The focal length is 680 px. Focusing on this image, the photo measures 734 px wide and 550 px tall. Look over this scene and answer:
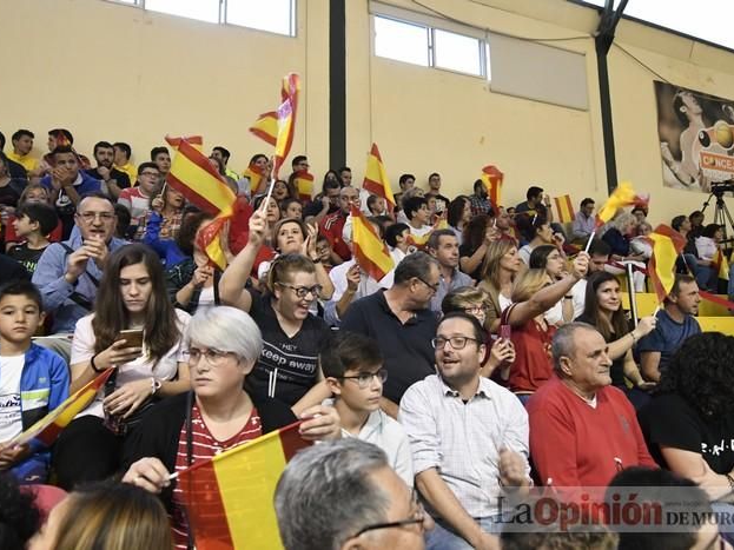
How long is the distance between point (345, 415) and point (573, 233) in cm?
822

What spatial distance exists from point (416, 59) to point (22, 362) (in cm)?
866

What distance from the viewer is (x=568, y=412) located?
264 centimetres

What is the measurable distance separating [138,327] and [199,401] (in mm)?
703

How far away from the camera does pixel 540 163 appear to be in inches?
431

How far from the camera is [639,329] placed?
3.85 metres

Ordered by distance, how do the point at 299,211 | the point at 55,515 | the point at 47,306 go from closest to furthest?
the point at 55,515, the point at 47,306, the point at 299,211

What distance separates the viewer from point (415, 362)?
127 inches

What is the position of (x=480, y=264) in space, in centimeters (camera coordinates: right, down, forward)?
(96, -9, 578)

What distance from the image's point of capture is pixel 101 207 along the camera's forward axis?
360 centimetres

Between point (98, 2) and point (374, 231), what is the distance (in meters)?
5.61

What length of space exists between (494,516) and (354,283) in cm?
221

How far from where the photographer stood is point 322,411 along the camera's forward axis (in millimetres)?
2012

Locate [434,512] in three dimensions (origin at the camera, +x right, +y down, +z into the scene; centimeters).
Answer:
(24, 85, 243)

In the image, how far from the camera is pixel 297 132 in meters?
9.16

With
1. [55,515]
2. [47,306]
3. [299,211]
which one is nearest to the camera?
[55,515]

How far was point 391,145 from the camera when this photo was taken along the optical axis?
31.8 ft

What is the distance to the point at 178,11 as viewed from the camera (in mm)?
8680

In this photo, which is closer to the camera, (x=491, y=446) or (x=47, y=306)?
(x=491, y=446)

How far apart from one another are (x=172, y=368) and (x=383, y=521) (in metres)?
1.58

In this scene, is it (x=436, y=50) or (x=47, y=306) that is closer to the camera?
(x=47, y=306)

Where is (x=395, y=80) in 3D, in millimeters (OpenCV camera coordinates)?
(412, -2831, 9902)

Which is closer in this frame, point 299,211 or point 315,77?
point 299,211
